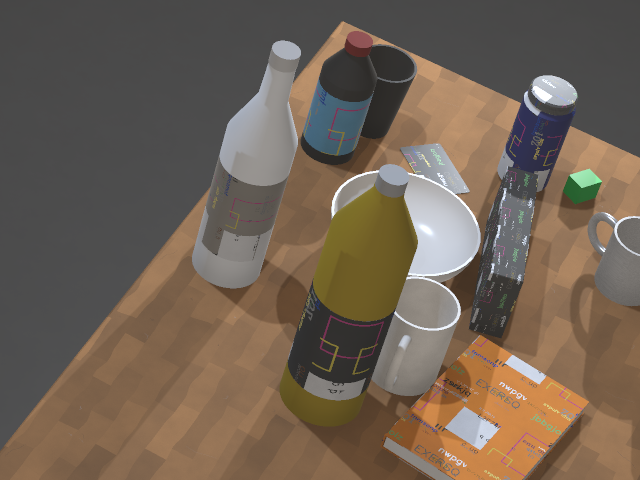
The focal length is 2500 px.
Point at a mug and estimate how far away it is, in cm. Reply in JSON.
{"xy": [618, 259], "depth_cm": 278.5}
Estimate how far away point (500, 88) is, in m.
4.634
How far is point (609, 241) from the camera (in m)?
2.803
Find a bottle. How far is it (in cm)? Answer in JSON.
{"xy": [351, 303], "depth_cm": 245.5}
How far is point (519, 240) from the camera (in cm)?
272.0
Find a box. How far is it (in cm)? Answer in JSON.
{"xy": [504, 252], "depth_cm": 270.0}
